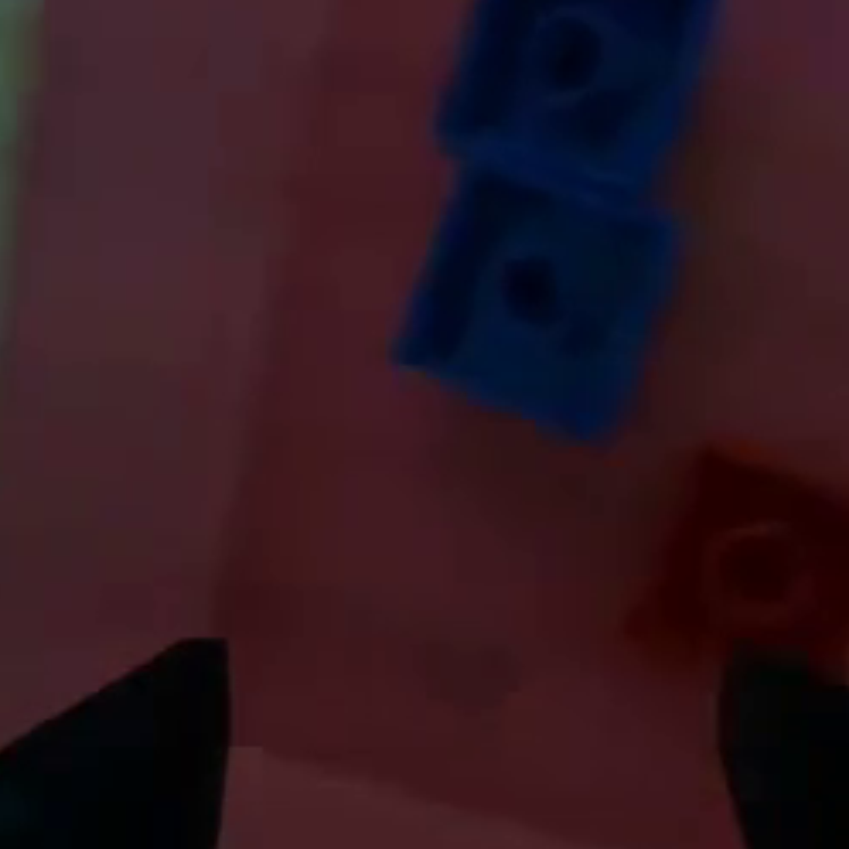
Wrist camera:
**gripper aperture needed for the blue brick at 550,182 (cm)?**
3.3 centimetres

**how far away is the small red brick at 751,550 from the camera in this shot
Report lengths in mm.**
158 millimetres

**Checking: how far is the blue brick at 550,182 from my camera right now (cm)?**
15.6 centimetres

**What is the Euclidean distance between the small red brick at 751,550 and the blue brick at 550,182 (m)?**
0.059 metres

